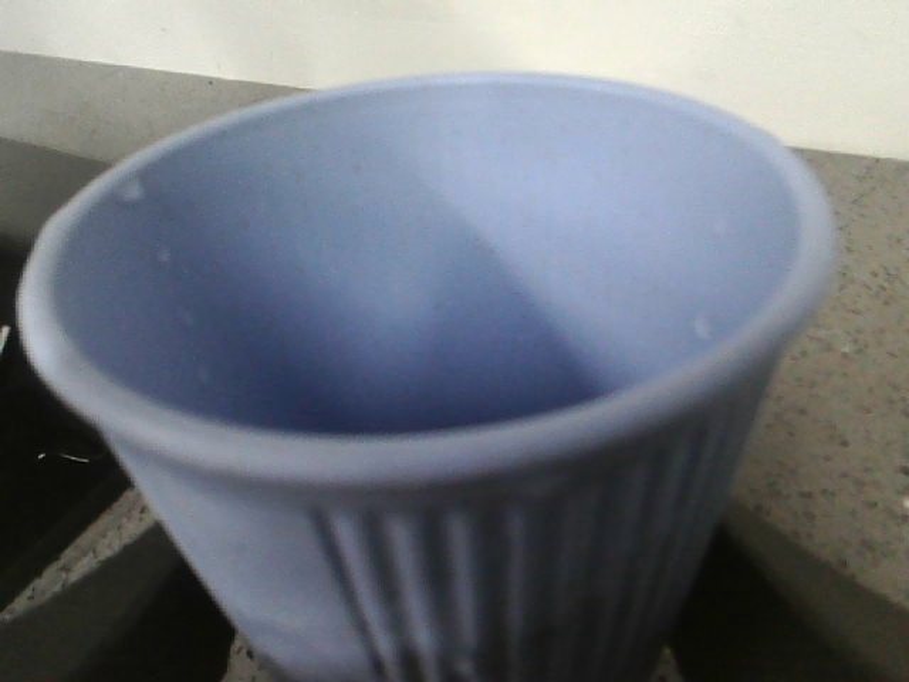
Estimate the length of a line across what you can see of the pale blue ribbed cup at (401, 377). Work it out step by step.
Real size ≈ 6.1 cm
Opposite edges: (44, 377), (767, 377)
Size in the image = 767 - 44 = 723 px
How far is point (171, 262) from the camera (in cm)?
9.2
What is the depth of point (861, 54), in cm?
23.3
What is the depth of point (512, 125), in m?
0.103
